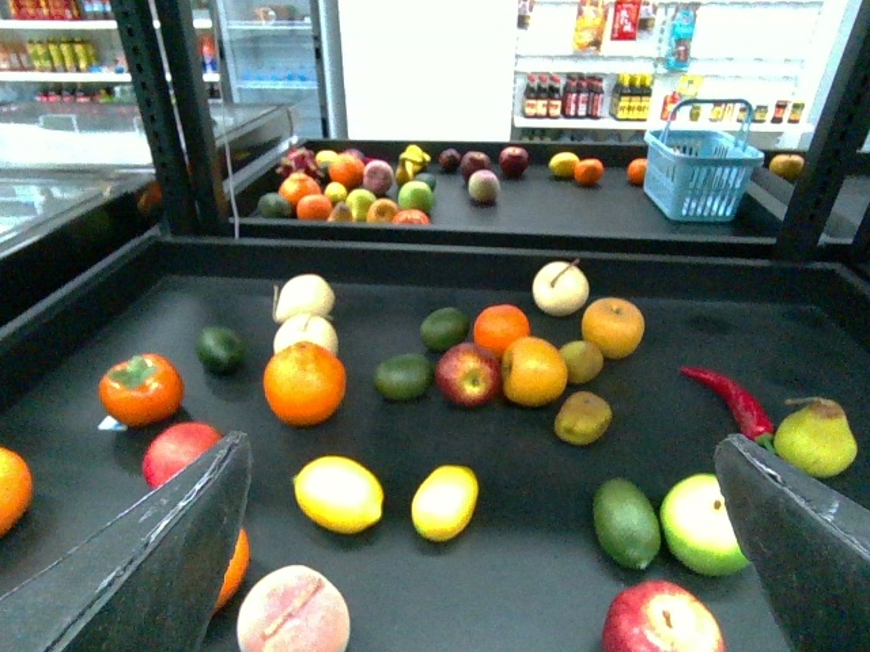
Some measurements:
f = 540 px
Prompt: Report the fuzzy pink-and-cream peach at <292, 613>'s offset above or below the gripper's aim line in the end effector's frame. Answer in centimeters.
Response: You'd move 30 centimeters down.

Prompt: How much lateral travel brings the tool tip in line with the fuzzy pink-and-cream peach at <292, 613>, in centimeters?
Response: Maybe 11 centimeters to the left.

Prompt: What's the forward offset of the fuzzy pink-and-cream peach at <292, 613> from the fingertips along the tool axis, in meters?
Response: Approximately 0.16 meters.

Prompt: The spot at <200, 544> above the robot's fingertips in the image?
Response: No.

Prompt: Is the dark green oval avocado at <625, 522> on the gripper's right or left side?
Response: Right for the dark green oval avocado at <625, 522>.

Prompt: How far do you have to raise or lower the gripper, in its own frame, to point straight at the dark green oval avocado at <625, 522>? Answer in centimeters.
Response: It's 32 centimeters down in the gripper's frame.

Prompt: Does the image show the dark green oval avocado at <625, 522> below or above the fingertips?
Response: The dark green oval avocado at <625, 522> appears below the fingertips in the image.

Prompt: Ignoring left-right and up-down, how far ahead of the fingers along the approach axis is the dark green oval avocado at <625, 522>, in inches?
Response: Estimated 10 inches.

